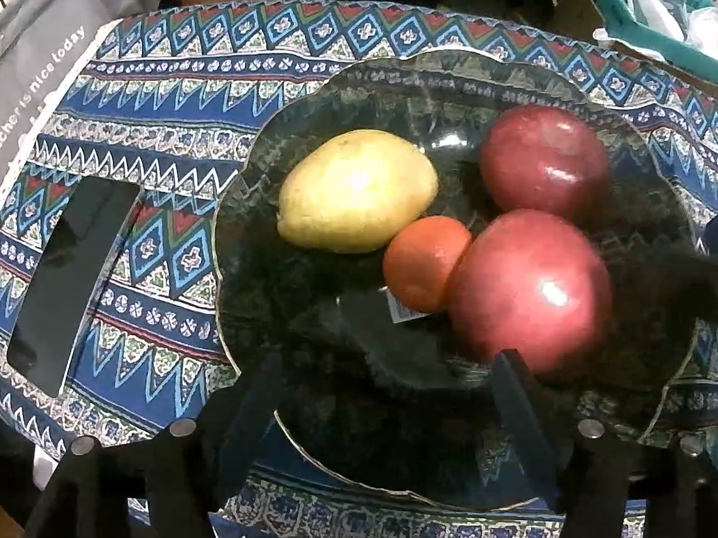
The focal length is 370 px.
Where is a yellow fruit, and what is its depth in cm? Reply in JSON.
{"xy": [358, 189], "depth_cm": 16.3}
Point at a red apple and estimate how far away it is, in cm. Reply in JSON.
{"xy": [531, 287], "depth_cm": 13.0}
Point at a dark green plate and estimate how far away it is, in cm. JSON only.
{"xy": [386, 406], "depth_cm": 16.9}
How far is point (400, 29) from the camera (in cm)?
26.0
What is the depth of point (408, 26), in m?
0.260
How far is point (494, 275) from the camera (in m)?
0.137
